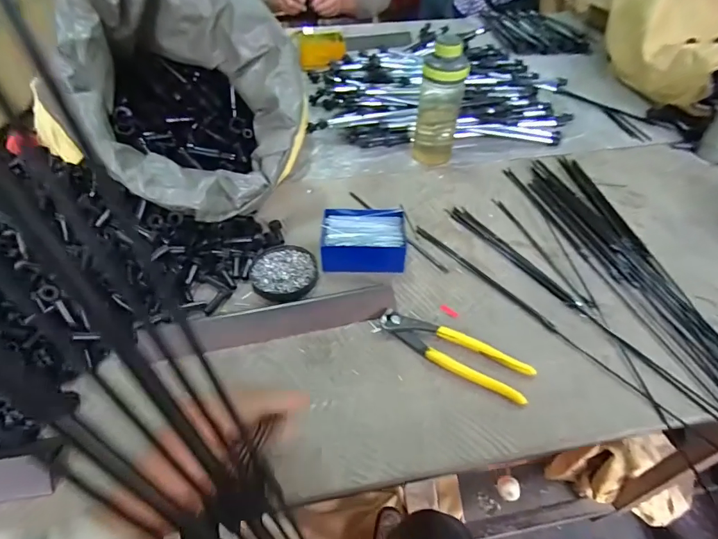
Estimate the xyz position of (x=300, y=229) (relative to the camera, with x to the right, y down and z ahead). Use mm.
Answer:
(-85, -59, 591)

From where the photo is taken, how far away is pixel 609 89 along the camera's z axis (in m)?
0.97

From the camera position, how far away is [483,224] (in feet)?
2.03

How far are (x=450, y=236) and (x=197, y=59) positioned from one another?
45.8cm

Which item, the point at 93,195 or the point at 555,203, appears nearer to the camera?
the point at 93,195

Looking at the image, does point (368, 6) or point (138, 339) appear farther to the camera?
point (368, 6)

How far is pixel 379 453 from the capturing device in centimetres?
37.0

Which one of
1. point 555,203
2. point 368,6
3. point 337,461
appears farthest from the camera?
point 368,6

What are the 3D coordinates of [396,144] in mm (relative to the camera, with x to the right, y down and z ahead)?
(71, -237, 764)

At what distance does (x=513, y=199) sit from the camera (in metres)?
0.66

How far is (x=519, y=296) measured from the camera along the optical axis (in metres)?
0.51

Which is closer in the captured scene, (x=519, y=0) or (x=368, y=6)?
(x=368, y=6)

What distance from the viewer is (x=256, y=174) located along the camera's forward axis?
21.22 inches

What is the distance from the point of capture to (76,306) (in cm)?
44.4

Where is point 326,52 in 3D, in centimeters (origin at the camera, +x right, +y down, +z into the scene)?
(-8.2, -54.9, 102.2)

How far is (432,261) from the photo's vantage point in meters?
0.55

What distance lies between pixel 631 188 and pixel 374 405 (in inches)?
23.34

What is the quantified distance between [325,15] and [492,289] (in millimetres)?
1272

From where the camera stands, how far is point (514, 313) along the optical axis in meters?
0.48

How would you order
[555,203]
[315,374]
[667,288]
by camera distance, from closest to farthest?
[315,374]
[667,288]
[555,203]

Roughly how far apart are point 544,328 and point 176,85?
646mm

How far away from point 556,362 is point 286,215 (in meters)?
0.41

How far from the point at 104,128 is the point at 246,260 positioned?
0.745 ft
